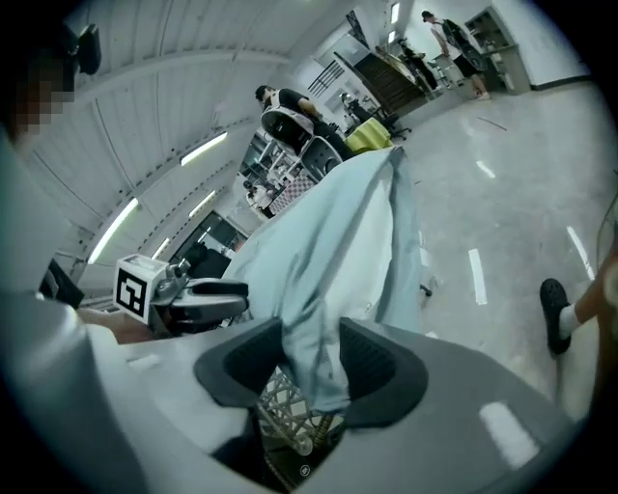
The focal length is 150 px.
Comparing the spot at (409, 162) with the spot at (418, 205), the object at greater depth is the spot at (409, 162).
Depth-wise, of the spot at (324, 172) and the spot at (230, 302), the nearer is the spot at (230, 302).
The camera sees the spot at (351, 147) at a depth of 1502 mm.
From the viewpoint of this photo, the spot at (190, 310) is 147 mm away.
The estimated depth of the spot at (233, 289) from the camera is 224 mm.
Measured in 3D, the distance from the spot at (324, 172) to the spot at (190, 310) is 1281 mm.
